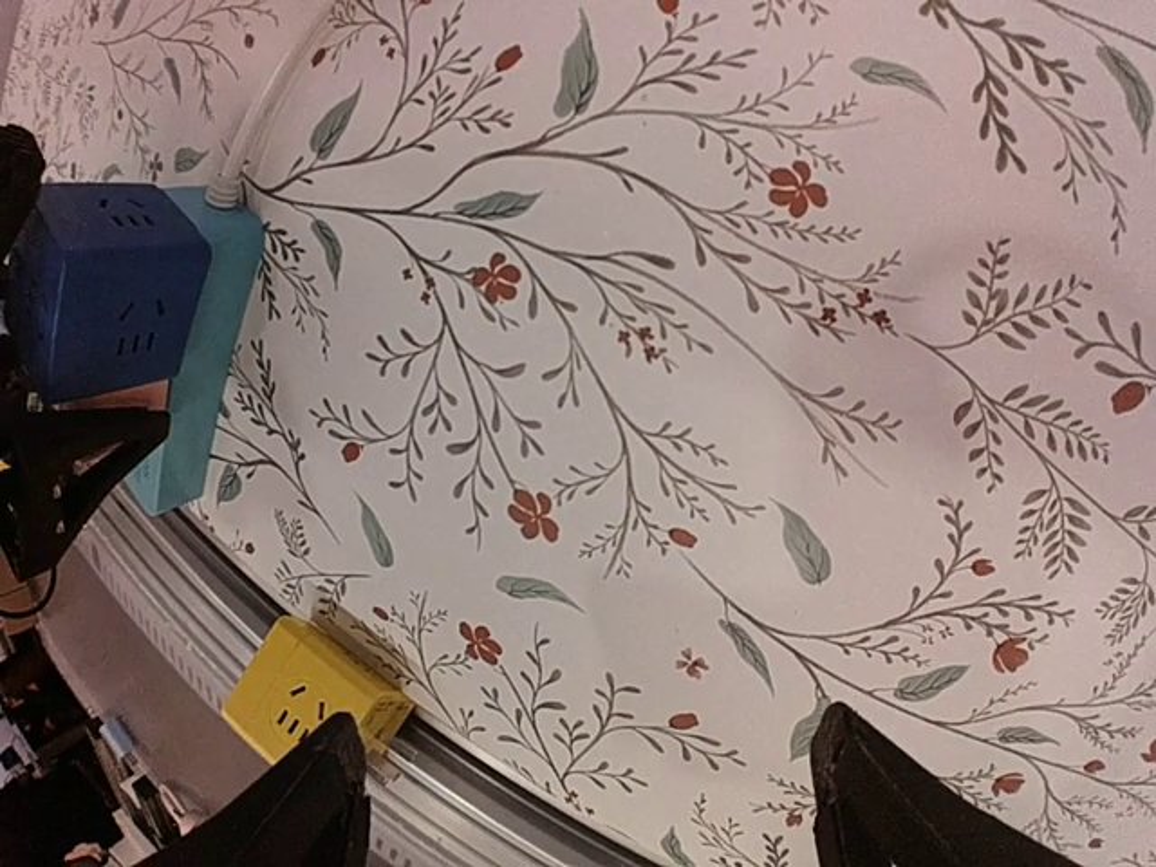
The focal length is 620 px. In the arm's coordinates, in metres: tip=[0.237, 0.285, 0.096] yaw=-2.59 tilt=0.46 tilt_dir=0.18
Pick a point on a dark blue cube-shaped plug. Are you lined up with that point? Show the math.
Dark blue cube-shaped plug: at (100, 289)
Where the gripper would land: (714, 538)
Gap right in the image ≈ -0.168 m
Gap up in the image ≈ 0.081 m
Image right, in the arm's axes = (cos(yaw), sin(yaw)) = (cos(-2.59), sin(-2.59)) = (-0.852, -0.524)
Image up, in the arm's axes = (-sin(yaw), cos(yaw)) = (0.524, -0.852)
Move = gap right * image right + gap up * image up = -0.168 * (-0.852, -0.524) + 0.081 * (0.524, -0.852) = (0.186, 0.019) m
New position = tip + move = (0.237, 0.285) + (0.186, 0.019) = (0.423, 0.304) m
Distance to move = sqrt(0.186^2 + 0.019^2) = 0.187 m
Lined up (within 0.02 m)? 0.187 >= 0.02, so no
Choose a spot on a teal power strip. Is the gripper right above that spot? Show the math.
Teal power strip: at (192, 391)
Where the gripper would land: (714, 538)
Gap right in the image ≈ -0.212 m
Gap up in the image ≈ 0.034 m
Image right, in the arm's axes = (cos(yaw), sin(yaw)) = (cos(-2.59), sin(-2.59)) = (-0.852, -0.524)
Image up, in the arm's axes = (-sin(yaw), cos(yaw)) = (0.524, -0.852)
Move = gap right * image right + gap up * image up = -0.212 * (-0.852, -0.524) + 0.034 * (0.524, -0.852) = (0.198, 0.082) m
New position = tip + move = (0.237, 0.285) + (0.198, 0.082) = (0.435, 0.367) m
Distance to move = sqrt(0.198^2 + 0.082^2) = 0.214 m
Lined up (within 0.02 m)? 0.214 >= 0.02, so no
